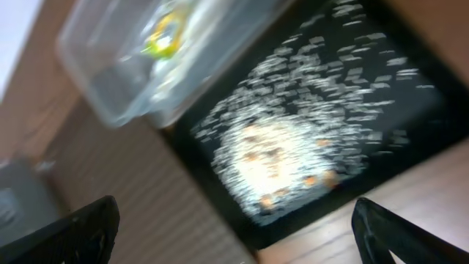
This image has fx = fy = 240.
### sideways offset the black tray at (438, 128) vs gripper
198mm to the right.

### How far ahead of the fingertips, along the approach axis, is the black tray?
137mm.

